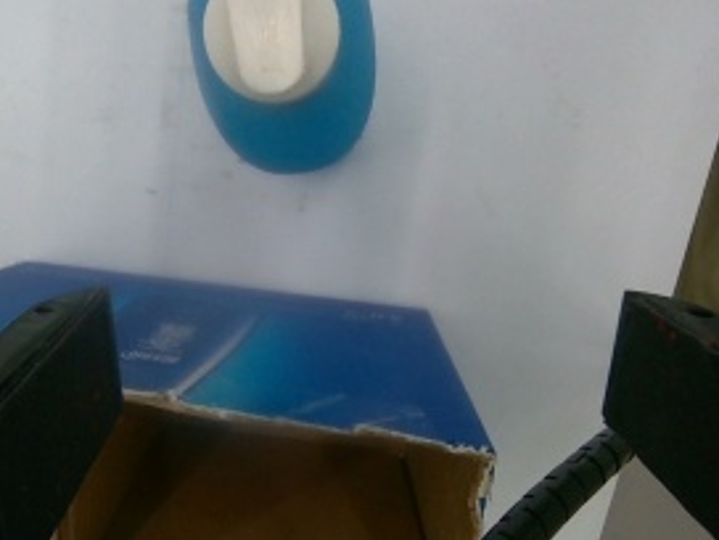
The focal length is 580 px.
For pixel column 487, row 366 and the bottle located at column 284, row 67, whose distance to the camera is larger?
pixel column 487, row 366
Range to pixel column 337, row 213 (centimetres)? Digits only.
33.5
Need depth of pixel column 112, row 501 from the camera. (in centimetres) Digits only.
25.5
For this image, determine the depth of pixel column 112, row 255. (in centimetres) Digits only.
33.3
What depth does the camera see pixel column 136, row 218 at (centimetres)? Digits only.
33.0
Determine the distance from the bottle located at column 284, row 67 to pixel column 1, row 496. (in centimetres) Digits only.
10.2
